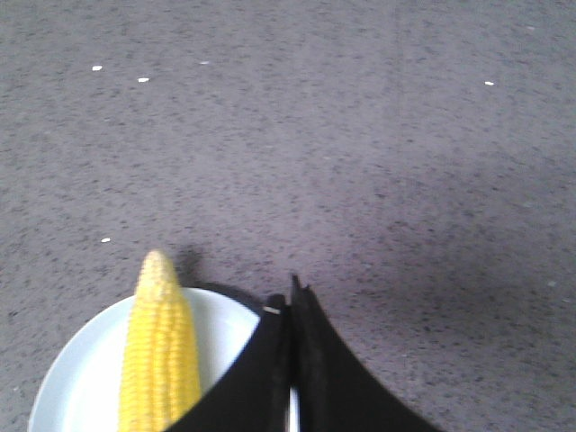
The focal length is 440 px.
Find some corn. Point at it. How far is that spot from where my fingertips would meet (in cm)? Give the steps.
Where the fingertips would meet: at (296, 327), depth ≈ 11.7 cm
Corn: at (160, 378), depth ≈ 24.9 cm
Forward = object depth - fingertip depth = 24.9 - 11.7 = 13.2 cm
Right of the fingertips ≈ -7.3 cm
Down from the fingertips ≈ 6.5 cm
Straight-line distance = sqrt(forward^2 + right^2 + down^2) = sqrt(13.2^2 + (-7.3)^2 + 6.5^2) = 16.4 cm
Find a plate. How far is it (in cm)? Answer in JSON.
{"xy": [76, 398], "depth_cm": 30.0}
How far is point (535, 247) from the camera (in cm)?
28.2
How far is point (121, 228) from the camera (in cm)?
33.4
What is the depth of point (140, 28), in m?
0.384
